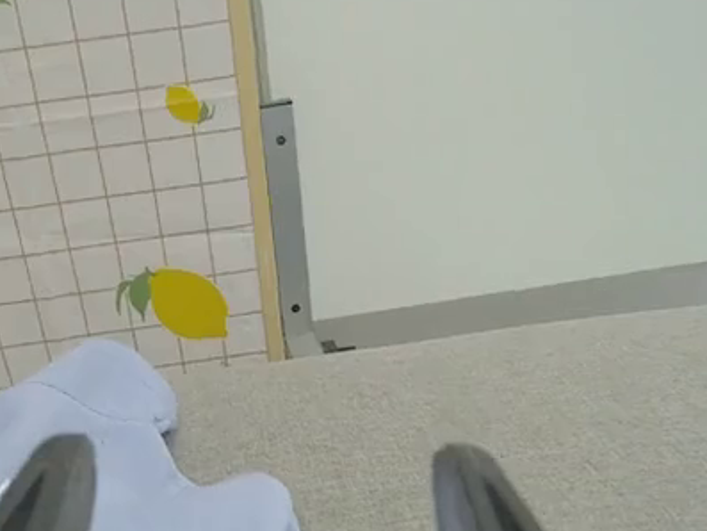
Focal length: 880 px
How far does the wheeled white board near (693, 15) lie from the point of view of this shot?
It's 1197 millimetres away.
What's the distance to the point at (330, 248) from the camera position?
That's 1196 millimetres.
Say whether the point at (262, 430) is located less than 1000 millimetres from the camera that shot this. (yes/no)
yes
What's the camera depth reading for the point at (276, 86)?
That's 1108 millimetres.
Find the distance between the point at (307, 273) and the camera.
Roughly 1189 millimetres.
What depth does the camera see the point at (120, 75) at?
The point at (120, 75) sits about 877 millimetres away.
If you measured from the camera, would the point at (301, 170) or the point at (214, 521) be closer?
Closer: the point at (214, 521)
